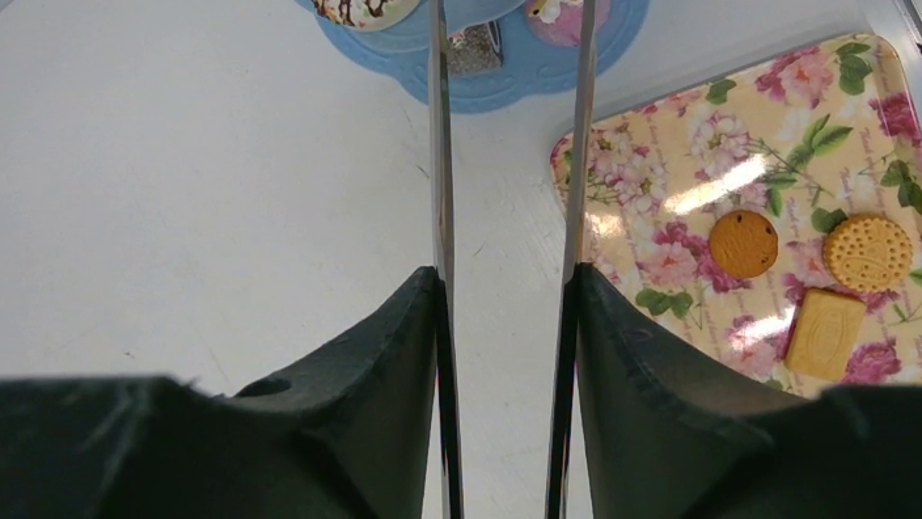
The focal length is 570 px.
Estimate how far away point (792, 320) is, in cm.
36.5
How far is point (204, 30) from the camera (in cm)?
42.1
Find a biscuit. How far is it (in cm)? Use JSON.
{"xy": [741, 237], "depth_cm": 35.6}
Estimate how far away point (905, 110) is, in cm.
32.6
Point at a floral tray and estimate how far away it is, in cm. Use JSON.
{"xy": [787, 142], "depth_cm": 34.9}
